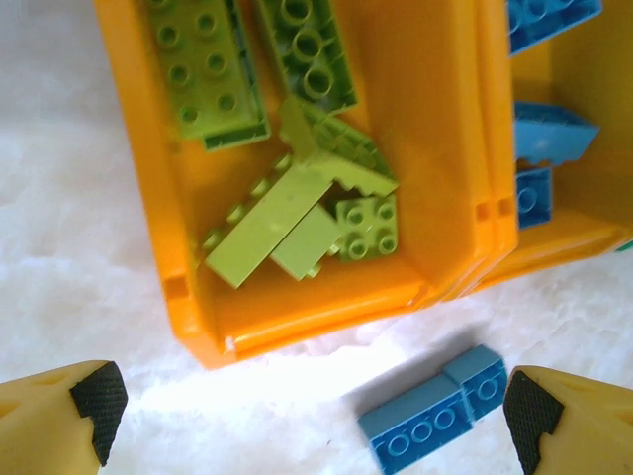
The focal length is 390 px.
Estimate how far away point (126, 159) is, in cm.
18.2
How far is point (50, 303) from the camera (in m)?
0.184
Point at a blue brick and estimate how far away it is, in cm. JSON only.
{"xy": [425, 418], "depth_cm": 23.4}
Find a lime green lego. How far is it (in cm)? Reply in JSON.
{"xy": [199, 35], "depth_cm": 15.6}
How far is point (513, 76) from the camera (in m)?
0.225
